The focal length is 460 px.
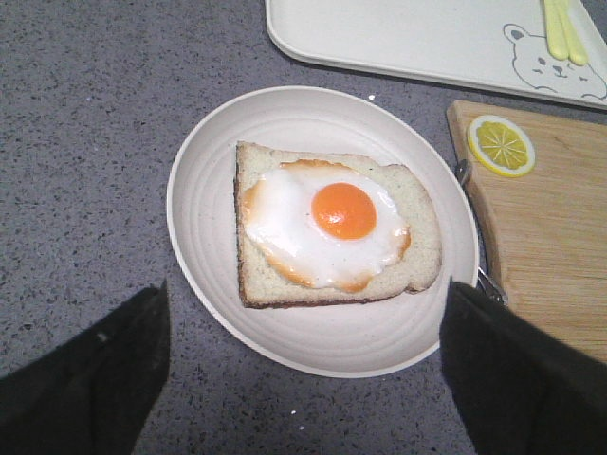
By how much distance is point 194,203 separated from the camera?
27.9cm

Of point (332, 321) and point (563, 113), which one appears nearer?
point (332, 321)

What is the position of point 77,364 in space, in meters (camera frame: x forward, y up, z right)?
(0.074, -0.025, -0.036)

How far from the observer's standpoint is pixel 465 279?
298 mm

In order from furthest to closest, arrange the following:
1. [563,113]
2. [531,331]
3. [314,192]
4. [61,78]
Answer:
[563,113] → [61,78] → [314,192] → [531,331]

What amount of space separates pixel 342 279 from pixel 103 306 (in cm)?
13.0

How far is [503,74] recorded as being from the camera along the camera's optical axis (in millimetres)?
451

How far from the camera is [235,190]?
28.4 cm

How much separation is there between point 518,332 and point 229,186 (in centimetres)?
23.5

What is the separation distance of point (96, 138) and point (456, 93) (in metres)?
0.299

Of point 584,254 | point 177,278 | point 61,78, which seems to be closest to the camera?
point 177,278

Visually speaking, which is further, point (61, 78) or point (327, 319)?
point (61, 78)

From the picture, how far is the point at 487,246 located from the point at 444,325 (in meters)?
0.246

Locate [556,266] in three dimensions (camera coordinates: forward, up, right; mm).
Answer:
(329, -42, 177)

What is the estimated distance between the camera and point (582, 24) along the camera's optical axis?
20.88 inches

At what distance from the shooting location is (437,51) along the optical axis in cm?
44.2

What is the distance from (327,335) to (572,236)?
0.210 m

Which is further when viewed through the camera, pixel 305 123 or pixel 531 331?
pixel 305 123

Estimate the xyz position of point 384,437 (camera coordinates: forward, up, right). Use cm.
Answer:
(25.2, -12.4, 4.3)

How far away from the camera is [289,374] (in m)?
0.254

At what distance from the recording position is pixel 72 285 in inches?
9.65

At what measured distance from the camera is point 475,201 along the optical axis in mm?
348

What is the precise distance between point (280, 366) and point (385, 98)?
0.236m
